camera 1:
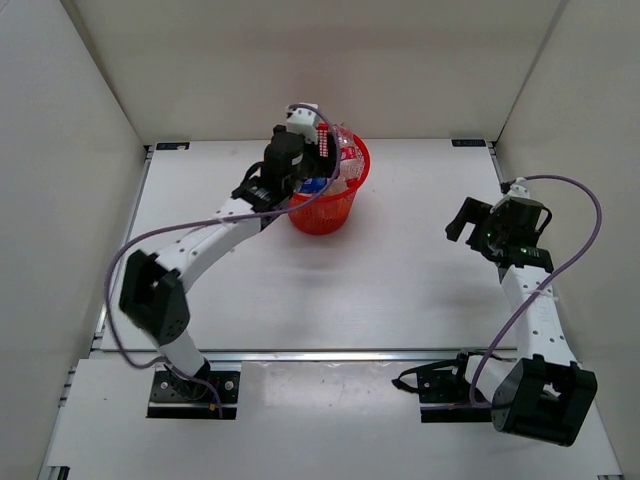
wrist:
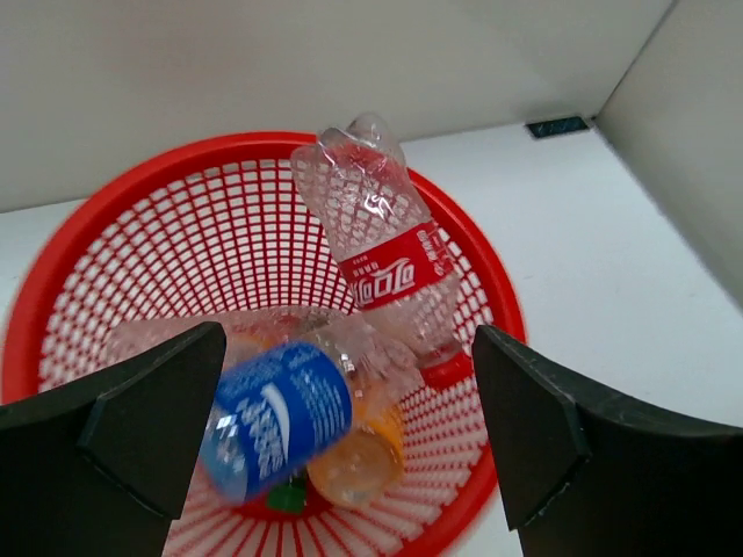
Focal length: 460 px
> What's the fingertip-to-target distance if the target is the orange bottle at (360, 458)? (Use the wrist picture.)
181 millimetres
